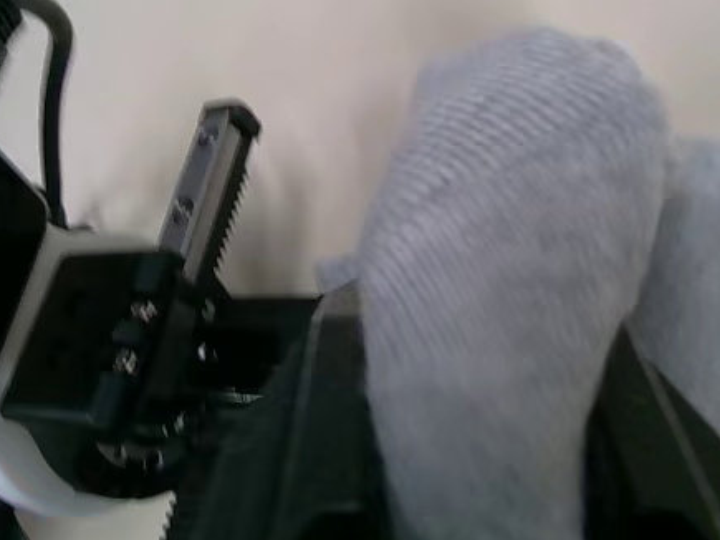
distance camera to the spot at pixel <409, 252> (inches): 2.4
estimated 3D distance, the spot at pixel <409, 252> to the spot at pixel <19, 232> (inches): 3.9
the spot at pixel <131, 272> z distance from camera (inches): 5.3
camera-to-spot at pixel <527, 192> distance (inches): 2.3
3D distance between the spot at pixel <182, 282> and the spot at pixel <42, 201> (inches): 1.3
